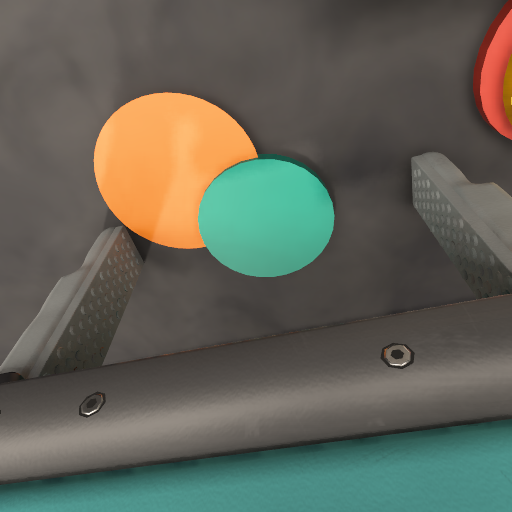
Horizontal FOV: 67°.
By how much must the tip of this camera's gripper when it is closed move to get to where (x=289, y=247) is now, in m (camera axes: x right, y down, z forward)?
(0.010, 0.013, 0.003)

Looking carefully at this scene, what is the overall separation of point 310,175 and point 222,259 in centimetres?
4.9

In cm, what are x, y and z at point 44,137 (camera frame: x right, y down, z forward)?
(-7.3, -4.1, 13.5)

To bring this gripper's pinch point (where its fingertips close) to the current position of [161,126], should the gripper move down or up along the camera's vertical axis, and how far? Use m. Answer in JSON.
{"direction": "up", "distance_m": 0.027}

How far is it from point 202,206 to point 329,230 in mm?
49

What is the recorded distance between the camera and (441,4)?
0.365 feet

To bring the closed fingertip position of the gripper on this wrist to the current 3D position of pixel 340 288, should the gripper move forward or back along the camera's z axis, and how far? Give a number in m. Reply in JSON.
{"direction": "forward", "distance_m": 0.022}

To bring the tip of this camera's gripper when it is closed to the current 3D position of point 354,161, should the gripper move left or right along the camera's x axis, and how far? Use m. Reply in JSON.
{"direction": "right", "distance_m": 0.032}

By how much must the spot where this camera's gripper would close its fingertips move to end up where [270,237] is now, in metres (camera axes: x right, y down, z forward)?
(0.002, 0.009, 0.000)

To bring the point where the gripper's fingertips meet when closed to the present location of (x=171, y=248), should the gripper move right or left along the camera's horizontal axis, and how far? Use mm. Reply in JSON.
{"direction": "left", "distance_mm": 39}

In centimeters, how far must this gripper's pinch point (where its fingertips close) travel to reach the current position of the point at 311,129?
3.7

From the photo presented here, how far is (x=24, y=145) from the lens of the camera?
13.7 centimetres

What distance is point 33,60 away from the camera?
12.1 centimetres

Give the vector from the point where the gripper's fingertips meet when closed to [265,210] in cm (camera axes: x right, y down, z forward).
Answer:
(0.0, -0.1, -0.7)

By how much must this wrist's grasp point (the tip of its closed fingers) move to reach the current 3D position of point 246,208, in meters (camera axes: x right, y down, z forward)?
(-0.007, -0.002, -0.007)

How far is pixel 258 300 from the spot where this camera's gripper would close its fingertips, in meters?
0.045

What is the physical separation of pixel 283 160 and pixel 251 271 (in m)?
0.050

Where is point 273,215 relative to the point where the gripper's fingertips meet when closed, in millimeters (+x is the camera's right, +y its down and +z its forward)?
(3, 1, -5)

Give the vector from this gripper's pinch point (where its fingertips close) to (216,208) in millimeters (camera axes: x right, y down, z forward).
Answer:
(-18, -2, -7)

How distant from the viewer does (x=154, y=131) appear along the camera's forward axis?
130 millimetres
